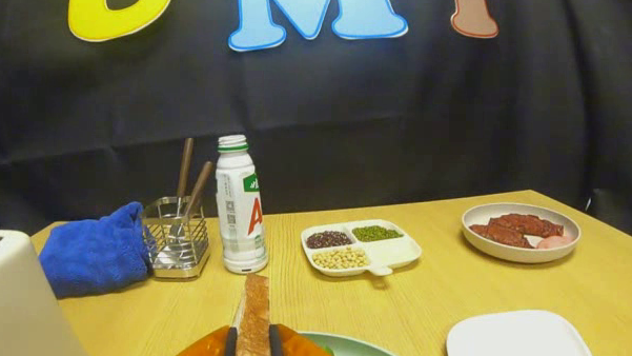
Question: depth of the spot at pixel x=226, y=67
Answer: 616mm

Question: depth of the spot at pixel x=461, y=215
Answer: 637mm

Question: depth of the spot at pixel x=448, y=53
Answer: 648mm

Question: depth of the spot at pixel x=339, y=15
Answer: 606mm

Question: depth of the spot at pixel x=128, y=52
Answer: 590mm

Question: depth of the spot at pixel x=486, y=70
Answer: 670mm

